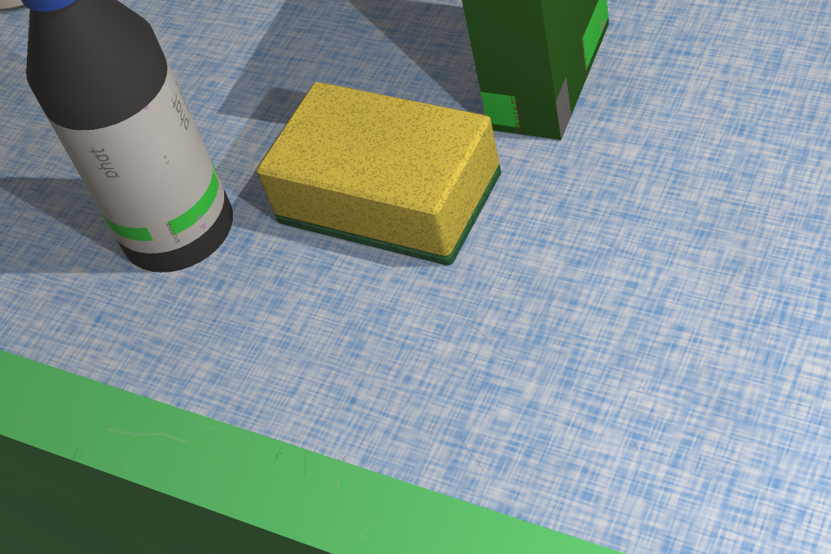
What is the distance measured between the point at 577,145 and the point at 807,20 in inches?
5.42

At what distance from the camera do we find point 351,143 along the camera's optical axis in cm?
62.2

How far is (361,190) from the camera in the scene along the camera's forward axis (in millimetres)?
602

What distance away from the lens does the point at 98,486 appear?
11.96 inches

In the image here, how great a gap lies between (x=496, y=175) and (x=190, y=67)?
7.98 inches

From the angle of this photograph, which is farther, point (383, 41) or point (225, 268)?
point (383, 41)

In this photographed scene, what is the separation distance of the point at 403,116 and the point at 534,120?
0.07 metres

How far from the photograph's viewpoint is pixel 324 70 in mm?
716

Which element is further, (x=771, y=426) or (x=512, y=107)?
(x=512, y=107)

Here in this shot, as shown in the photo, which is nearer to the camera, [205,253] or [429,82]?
[205,253]

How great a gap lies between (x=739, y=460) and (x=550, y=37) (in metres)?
0.21

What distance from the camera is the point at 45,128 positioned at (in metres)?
0.73

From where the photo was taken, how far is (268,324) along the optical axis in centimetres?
61.5

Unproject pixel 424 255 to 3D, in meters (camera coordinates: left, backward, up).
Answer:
(-0.004, -0.617, 0.010)

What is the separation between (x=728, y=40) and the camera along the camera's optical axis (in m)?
0.67

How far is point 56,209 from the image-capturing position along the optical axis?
68.8cm

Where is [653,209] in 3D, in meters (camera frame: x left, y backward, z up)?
(-0.110, -0.615, 0.031)
